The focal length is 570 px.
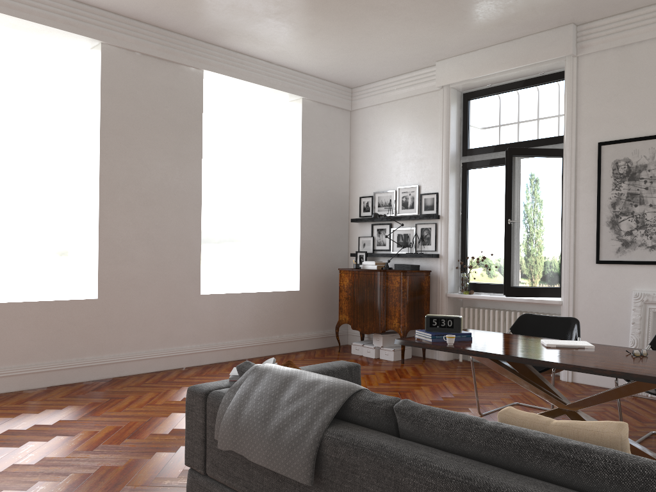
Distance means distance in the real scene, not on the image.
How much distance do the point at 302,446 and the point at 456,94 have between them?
6.33 metres

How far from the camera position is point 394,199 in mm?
8197

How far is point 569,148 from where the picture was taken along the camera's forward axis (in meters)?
6.41

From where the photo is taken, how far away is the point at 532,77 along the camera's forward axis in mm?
7036

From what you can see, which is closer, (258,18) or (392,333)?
(258,18)

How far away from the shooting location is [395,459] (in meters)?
2.10

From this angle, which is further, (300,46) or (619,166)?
(300,46)

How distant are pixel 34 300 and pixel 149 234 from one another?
1.39m

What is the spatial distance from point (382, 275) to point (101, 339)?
352cm

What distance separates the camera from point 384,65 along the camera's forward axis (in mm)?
7770

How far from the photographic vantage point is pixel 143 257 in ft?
21.4

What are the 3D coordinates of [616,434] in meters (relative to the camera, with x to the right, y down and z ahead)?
(0.96, 0.58, 1.88)

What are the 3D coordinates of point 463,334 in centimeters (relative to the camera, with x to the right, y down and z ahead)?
(102, 57, 427)

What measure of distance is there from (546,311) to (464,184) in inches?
78.5

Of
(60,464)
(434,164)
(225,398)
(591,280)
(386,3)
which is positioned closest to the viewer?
(225,398)

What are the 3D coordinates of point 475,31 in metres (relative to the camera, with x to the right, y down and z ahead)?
(1.71, -2.62, 6.56)

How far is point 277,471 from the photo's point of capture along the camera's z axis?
2.48 meters

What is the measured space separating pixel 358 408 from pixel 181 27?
5.58 meters

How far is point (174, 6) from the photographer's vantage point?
236 inches

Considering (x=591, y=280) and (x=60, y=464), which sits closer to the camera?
(x=60, y=464)

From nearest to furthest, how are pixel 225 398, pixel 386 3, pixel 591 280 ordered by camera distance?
1. pixel 225 398
2. pixel 386 3
3. pixel 591 280

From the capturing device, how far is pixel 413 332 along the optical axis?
26.2 ft

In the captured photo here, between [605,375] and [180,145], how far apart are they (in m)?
5.32
